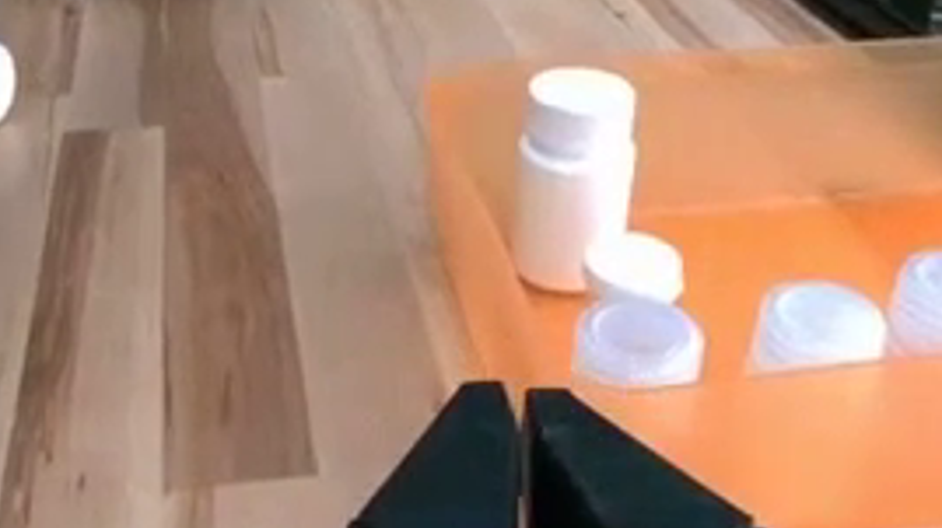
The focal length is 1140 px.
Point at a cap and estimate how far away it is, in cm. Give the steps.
Pixel: (639, 340)
Edges: (576, 342), (702, 342)
Size in the image = 702 - 576 = 126 px
Actual size ≈ 3.1 cm
Distance from the camera = focal length × actual size / size in the image = 1140 × 3.1 / 126 = 28.0 cm
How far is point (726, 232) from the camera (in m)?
0.444
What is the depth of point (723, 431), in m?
0.271
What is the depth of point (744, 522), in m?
0.076
